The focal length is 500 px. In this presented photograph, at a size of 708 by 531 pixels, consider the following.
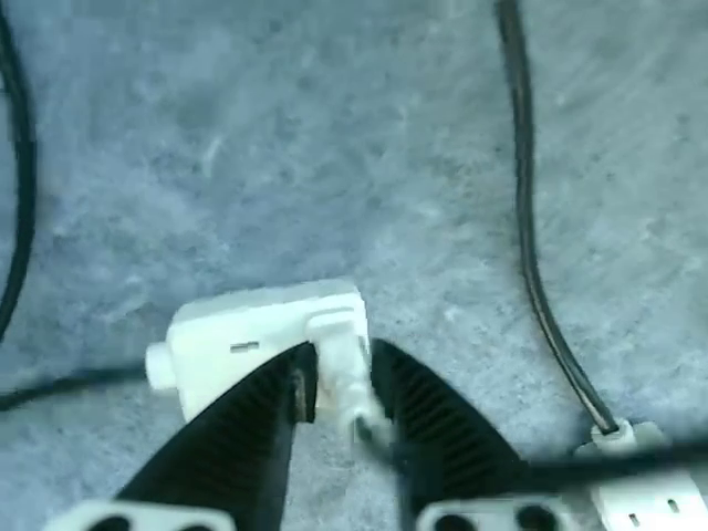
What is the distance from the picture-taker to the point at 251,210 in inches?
5.02

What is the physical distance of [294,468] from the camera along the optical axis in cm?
16.3

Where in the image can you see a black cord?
(526, 221)

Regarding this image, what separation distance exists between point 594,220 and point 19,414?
0.583 feet

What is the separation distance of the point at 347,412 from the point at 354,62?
7.9 cm

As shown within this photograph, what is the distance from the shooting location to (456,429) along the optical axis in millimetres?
97

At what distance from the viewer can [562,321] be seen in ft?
0.457

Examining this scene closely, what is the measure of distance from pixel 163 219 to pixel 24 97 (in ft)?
0.134

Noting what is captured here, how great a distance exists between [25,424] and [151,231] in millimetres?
82

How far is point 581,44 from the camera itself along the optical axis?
11.1 centimetres

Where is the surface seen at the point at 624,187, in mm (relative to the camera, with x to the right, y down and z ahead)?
(63, -19, 124)

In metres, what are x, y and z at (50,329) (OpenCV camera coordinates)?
(-0.091, 0.018, 0.142)

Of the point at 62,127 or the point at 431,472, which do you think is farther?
the point at 62,127

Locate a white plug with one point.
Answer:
(253, 332)

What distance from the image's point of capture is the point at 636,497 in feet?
0.469

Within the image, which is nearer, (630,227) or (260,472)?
(260,472)

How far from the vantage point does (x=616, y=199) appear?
0.126 metres

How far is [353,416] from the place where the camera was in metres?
0.110

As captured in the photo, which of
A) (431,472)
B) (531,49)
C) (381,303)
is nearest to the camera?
(431,472)
